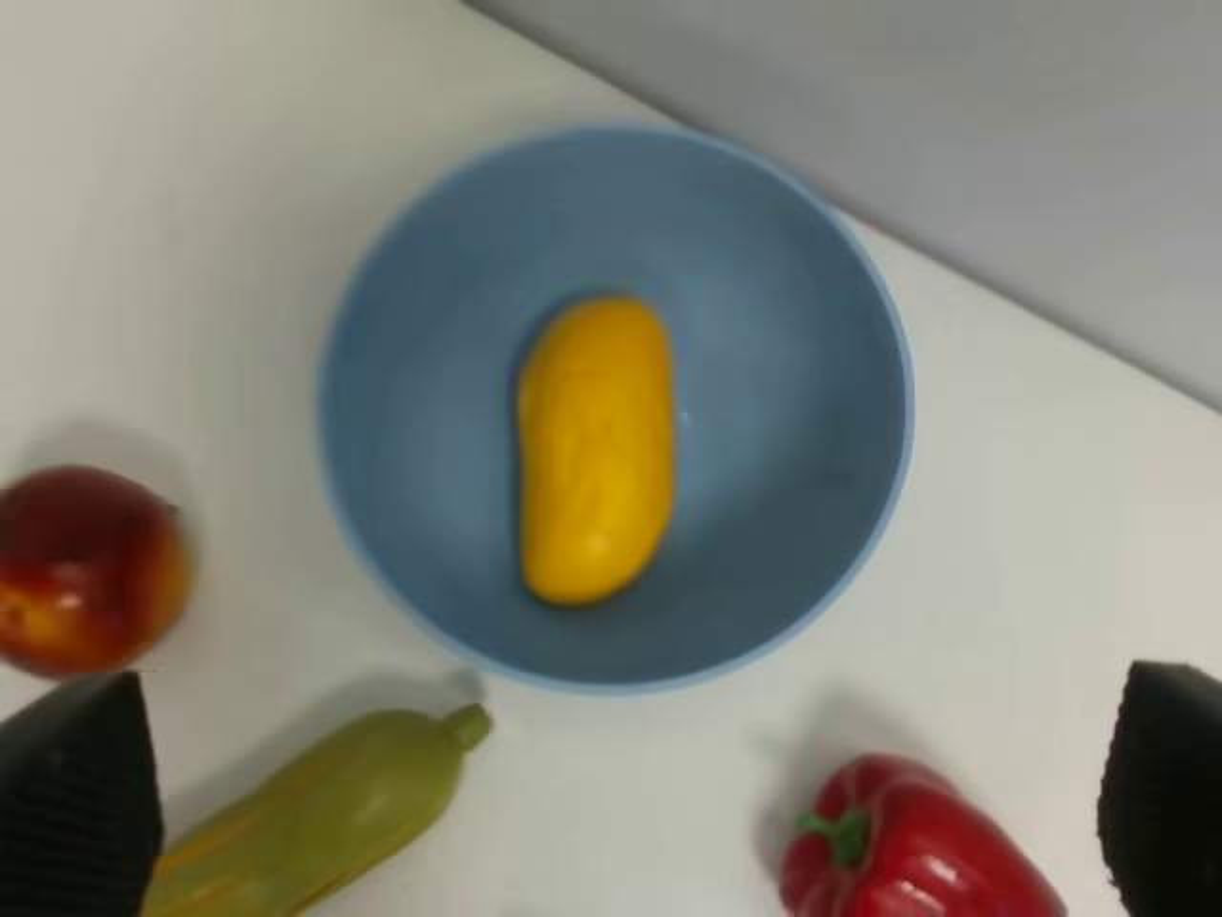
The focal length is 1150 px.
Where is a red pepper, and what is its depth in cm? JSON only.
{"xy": [892, 845], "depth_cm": 35.2}
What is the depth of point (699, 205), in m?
0.413
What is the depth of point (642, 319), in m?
0.413
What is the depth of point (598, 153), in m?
0.401
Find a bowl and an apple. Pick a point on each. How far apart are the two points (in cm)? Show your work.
Bowl: pixel (680, 220), depth ≈ 42.3 cm
Apple: pixel (96, 558), depth ≈ 38.5 cm
Difference across the image ≈ 23.1 cm
Depth difference = 42.3 − 38.5 = 3.8 cm
Distance = √(difference across the image² + depth difference²) = √(23.1² + 3.8²) = 23.4 cm
